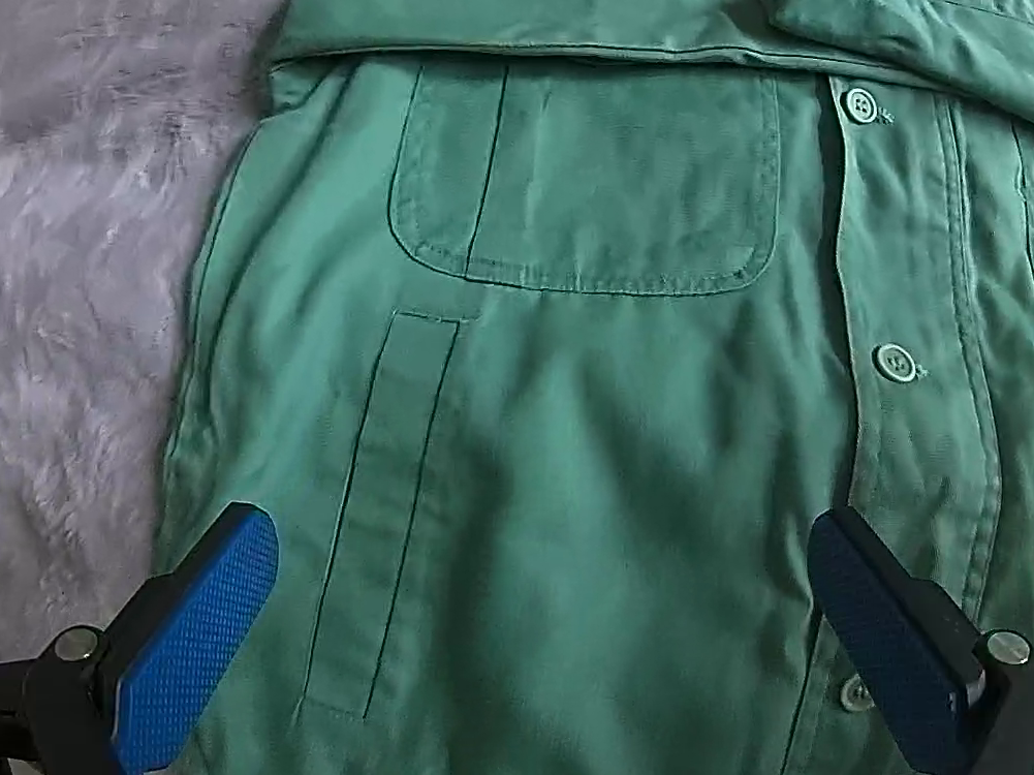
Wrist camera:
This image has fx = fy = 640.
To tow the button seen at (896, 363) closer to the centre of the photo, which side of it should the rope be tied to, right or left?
Left
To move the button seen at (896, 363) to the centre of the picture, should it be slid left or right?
Left
